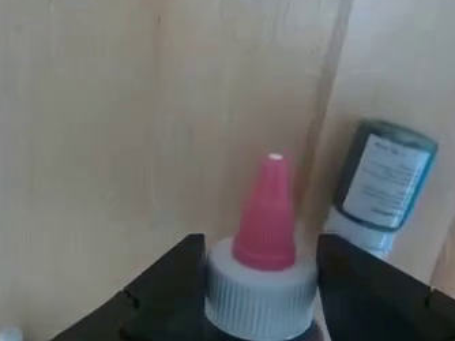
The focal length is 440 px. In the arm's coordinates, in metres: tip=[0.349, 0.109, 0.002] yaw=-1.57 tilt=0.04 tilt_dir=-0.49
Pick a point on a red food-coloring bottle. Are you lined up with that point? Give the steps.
Red food-coloring bottle: at (262, 337)
Going straight down, the gripper lands at: (262, 249)
Error right in the image ≈ -0.002 m
Error up in the image ≈ -0.011 m
Image right, in the arm's axes = (cos(yaw), sin(yaw)) = (cos(-1.57), sin(-1.57)) = (0.001, -1.000)
Image up, in the arm's axes = (-sin(yaw), cos(yaw)) = (1.000, 0.001)
Move = error right × image right + error up × image up = -0.002 × (0.001, -1.000) + (-0.011) × (1.000, 0.001) = (-0.011, 0.002) m
Goal = tip + move = (0.349, 0.109) + (-0.011, 0.002) = (0.338, 0.111) m
Distance to move = √((-0.011)² + 0.002²) = 0.011 m
Lined up (within 0.02 m)? 0.011 < 0.02, so yes
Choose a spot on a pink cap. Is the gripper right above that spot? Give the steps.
Pink cap: at (264, 251)
Going straight down, the gripper lands at: (262, 249)
Error right in the image ≈ -0.001 m
Error up in the image ≈ 0.006 m
Image right, in the arm's axes = (cos(yaw), sin(yaw)) = (cos(-1.57), sin(-1.57)) = (0.001, -1.000)
Image up, in the arm's axes = (-sin(yaw), cos(yaw)) = (1.000, 0.001)
Move = error right × image right + error up × image up = -0.001 × (0.001, -1.000) + 0.006 × (1.000, 0.001) = (0.006, 0.001) m
Goal = tip + move = (0.349, 0.109) + (0.006, 0.001) = (0.355, 0.110) m
Distance to move = √(0.006² + 0.001²) = 0.006 m
Lined up (within 0.02 m)? 0.006 < 0.02, so yes
